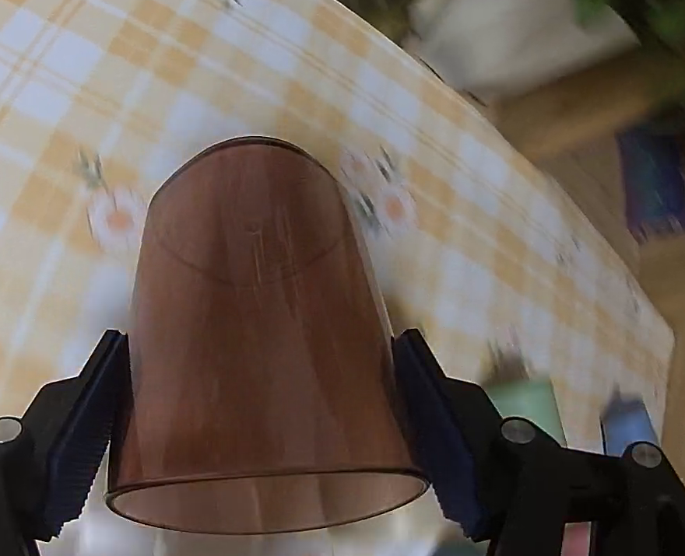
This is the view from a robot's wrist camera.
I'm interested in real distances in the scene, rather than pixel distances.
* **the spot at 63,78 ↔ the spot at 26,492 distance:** 21.3 cm
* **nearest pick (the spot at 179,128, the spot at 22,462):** the spot at 22,462
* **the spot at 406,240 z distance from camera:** 32.0 cm
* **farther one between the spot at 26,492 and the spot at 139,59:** the spot at 139,59
